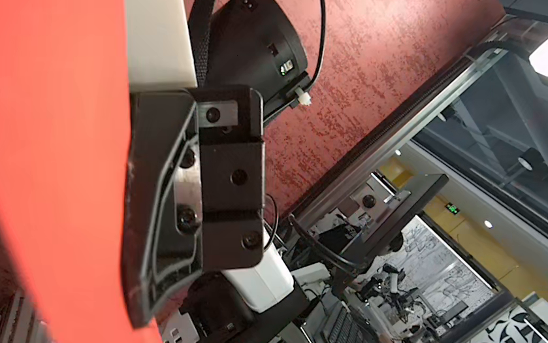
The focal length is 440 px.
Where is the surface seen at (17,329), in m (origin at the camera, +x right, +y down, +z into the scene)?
(-0.442, 0.256, 0.691)

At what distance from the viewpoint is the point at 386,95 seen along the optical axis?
2.650 feet

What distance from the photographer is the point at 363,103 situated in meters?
0.800

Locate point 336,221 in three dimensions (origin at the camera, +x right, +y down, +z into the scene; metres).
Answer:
(0.108, 0.087, 0.855)

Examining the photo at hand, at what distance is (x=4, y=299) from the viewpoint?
0.731 meters

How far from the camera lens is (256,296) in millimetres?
440

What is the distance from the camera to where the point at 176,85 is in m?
0.176

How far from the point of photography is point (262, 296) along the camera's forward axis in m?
0.443

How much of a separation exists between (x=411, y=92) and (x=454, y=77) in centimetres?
6.7

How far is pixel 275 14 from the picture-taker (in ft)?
0.797

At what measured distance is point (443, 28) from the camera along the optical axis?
785 mm

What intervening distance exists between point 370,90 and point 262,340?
465 millimetres

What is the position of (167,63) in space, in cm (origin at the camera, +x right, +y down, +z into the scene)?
(-4.3, -4.0, 16.9)

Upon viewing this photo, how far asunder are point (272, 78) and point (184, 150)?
11.6 cm

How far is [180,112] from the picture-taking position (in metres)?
0.148
